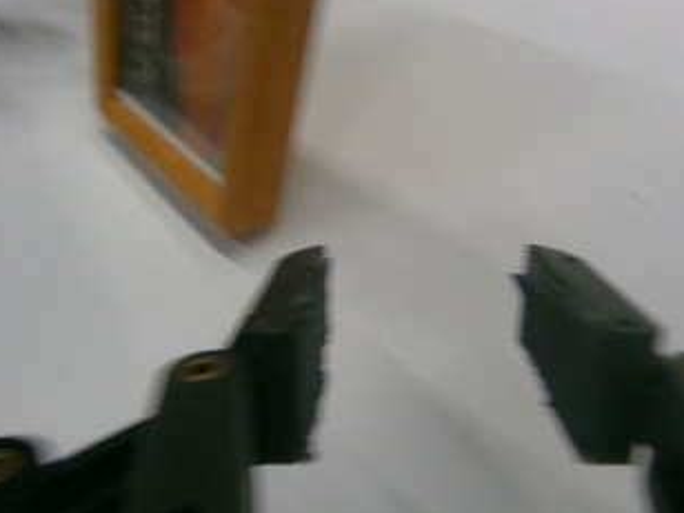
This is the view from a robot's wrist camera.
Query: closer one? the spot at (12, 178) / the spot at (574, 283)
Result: the spot at (574, 283)
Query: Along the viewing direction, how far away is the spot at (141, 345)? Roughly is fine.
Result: about 17 centimeters
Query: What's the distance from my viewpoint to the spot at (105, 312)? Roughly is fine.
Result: about 18 centimeters
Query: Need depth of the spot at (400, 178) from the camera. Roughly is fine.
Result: about 20 centimeters
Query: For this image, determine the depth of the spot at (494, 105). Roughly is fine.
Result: about 22 centimeters
